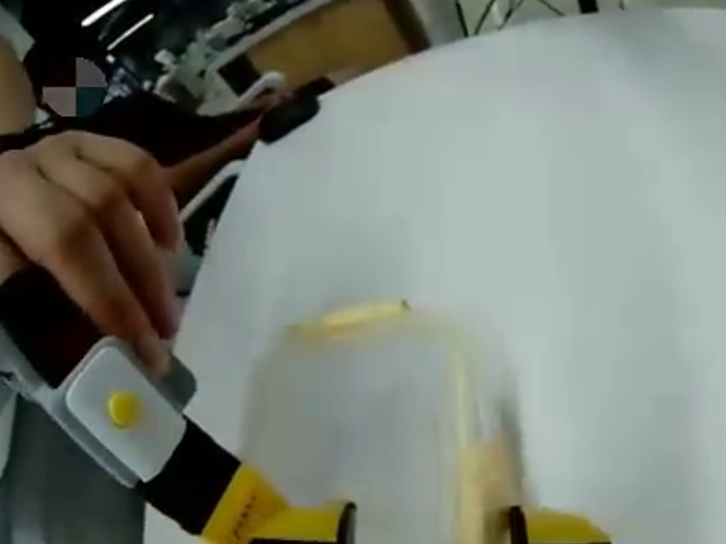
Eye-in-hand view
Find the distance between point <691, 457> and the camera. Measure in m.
0.114
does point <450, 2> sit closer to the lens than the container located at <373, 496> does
no
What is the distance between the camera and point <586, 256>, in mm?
200
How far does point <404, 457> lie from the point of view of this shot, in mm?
192
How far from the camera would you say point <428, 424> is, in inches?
7.7
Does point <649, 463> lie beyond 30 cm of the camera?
no
